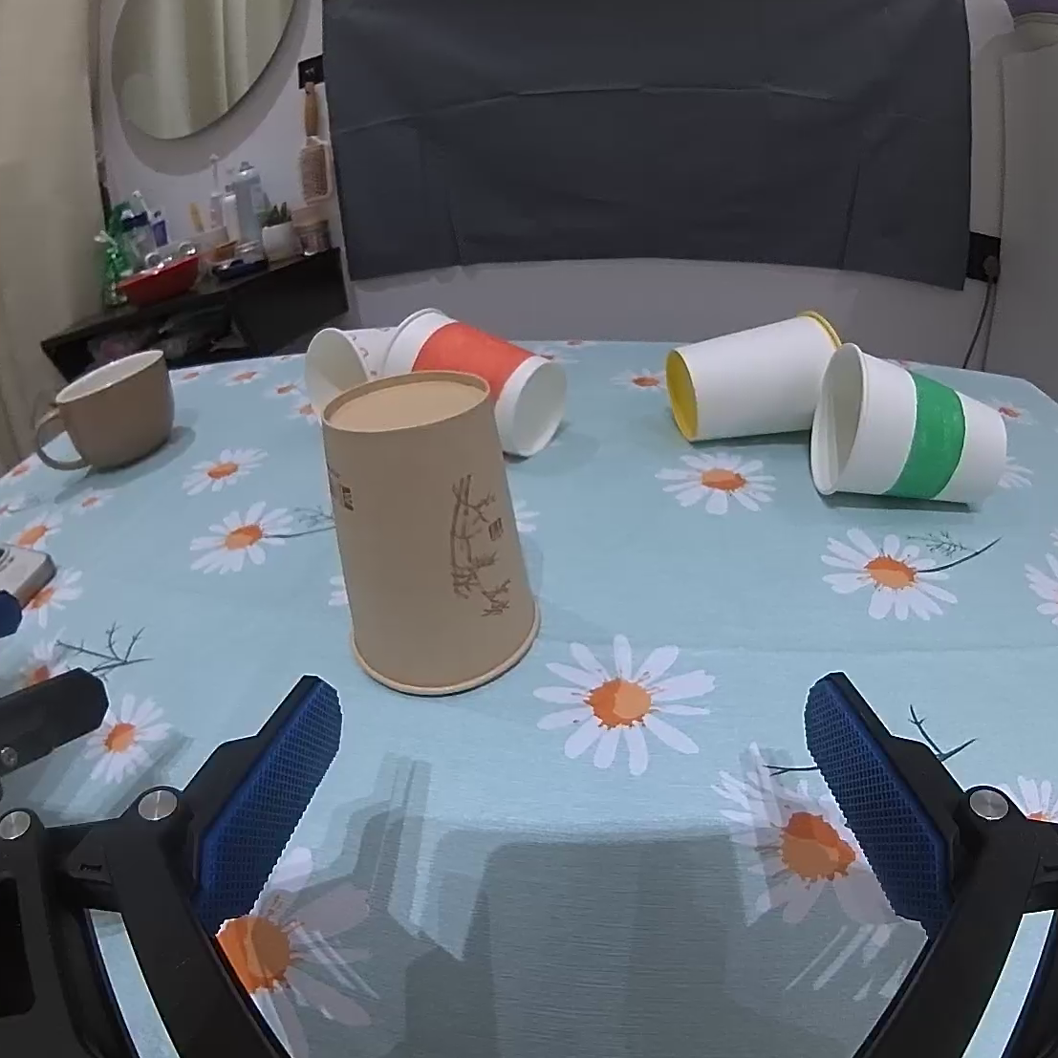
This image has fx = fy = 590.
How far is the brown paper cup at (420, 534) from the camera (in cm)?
18.0
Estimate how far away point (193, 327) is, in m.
0.870
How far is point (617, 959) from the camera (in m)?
0.107
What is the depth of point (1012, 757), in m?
0.136
